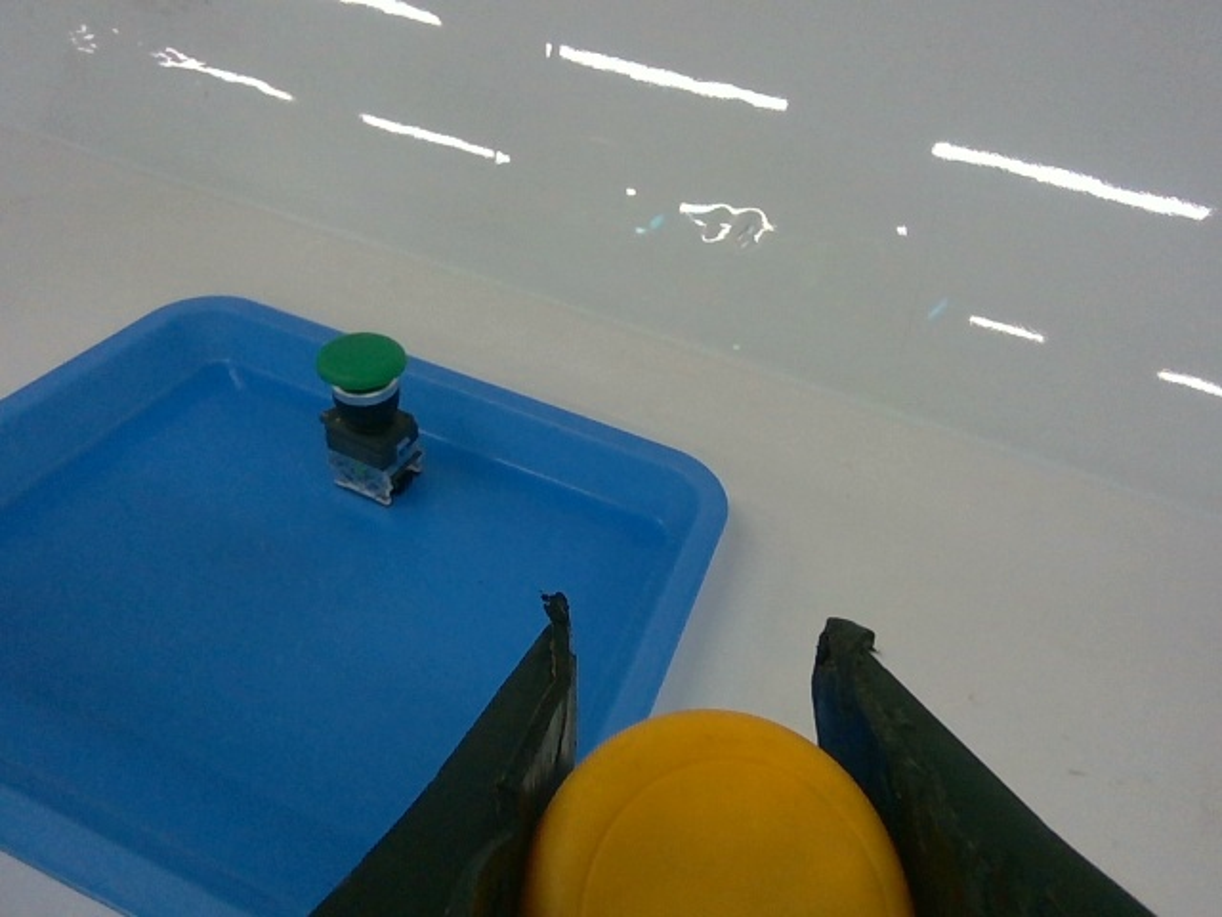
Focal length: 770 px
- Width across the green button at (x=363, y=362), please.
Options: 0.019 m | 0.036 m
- 0.036 m
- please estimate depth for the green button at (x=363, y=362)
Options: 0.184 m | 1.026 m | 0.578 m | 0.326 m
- 0.326 m
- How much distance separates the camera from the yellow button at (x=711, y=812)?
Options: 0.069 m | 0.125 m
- 0.069 m
